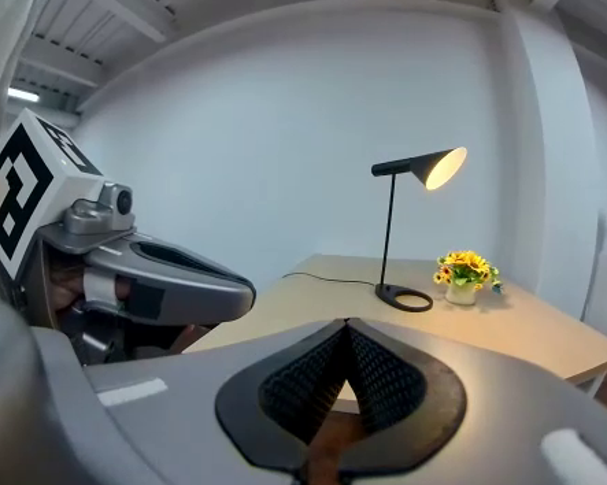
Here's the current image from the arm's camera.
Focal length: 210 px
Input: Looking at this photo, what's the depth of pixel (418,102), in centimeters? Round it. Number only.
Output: 94
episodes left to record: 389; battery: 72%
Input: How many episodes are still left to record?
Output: There are 389 episodes left to record.
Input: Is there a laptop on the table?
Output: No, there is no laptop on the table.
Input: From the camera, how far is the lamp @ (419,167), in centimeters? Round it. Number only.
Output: 48
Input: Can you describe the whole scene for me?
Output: A light wooden table stands by a plain pale wall, with a black lamp and a small pot of yellow flowers on it. A gripper's jaws are in the foreground, and another grey gripper device with a black-and-white marker block is on the left.
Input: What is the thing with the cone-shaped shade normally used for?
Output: It is normally used to light up a desk or table.
